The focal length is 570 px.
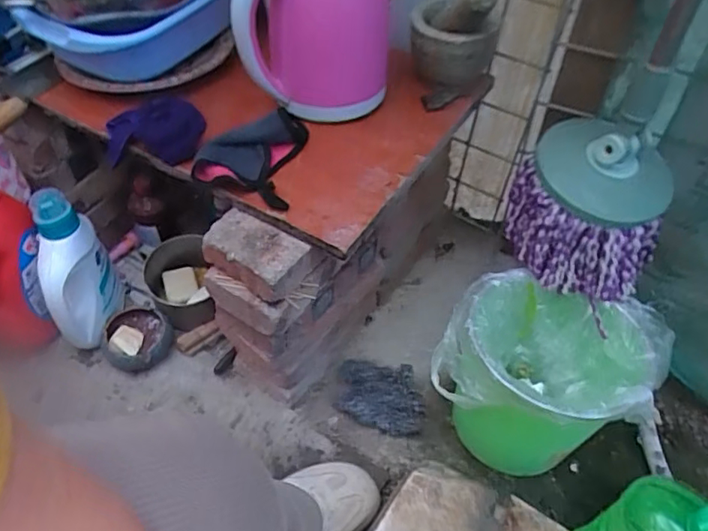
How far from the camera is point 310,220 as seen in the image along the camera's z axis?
634 millimetres

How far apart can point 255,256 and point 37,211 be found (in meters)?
0.326

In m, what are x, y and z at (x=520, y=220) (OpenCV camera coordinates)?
(0.209, -0.057, 0.734)

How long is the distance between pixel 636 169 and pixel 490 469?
0.427m

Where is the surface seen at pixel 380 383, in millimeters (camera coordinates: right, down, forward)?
(38, 172, 829)

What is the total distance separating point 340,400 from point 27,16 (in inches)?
25.43

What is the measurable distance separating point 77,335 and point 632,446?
81.4cm

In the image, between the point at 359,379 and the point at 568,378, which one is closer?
the point at 568,378

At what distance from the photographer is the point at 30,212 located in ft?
2.354

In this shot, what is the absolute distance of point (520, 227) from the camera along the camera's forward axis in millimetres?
736

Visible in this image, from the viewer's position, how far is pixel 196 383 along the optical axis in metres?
0.837

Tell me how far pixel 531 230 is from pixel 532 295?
8.8 cm

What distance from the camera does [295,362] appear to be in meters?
0.750

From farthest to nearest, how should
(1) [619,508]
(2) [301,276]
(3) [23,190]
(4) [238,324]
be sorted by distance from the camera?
(3) [23,190]
(4) [238,324]
(2) [301,276]
(1) [619,508]

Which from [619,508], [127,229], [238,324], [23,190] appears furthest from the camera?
[127,229]

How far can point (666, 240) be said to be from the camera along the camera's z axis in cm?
79.8

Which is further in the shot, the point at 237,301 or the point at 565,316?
the point at 565,316

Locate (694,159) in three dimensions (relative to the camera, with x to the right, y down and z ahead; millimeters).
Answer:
(405, -127, 706)

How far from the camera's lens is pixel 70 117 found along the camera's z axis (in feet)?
2.391

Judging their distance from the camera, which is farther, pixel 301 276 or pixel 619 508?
pixel 301 276

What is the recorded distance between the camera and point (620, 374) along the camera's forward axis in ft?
2.189

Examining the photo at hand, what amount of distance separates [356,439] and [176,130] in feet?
1.590

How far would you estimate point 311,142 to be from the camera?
0.731 m
